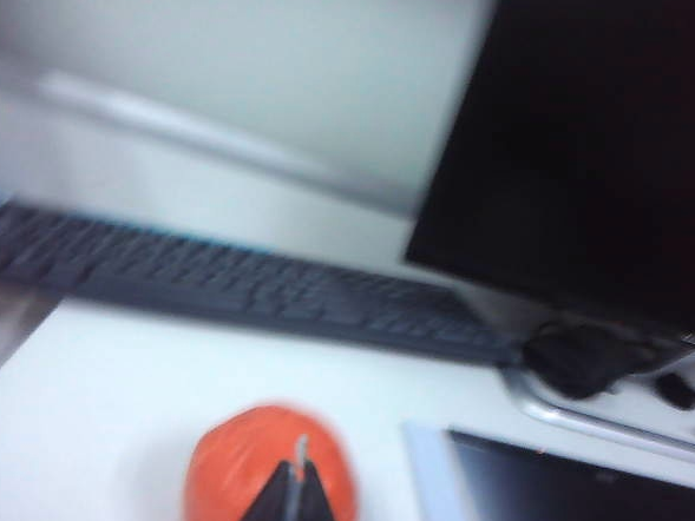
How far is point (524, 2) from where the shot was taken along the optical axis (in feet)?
1.205

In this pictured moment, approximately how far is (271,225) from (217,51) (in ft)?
0.606

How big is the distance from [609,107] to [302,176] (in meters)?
0.302

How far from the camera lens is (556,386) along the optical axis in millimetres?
488

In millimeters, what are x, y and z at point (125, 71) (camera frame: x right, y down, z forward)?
(-220, -188, 538)

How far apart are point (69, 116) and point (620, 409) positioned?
1.987 ft

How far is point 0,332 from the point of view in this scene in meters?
0.397

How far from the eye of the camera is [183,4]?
52.1cm

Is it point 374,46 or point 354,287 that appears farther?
point 374,46

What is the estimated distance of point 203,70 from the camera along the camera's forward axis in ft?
1.782

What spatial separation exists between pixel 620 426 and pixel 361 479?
272mm

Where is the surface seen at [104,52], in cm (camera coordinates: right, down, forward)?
(-23.8, -20.4, 53.1)

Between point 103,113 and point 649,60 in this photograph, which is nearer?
point 649,60

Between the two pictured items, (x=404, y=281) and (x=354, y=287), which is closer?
(x=354, y=287)

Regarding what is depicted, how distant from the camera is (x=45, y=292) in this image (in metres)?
0.362

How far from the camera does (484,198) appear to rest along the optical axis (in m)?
0.421

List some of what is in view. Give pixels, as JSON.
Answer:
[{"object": "mirror", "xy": [576, 493]}]

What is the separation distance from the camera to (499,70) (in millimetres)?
383
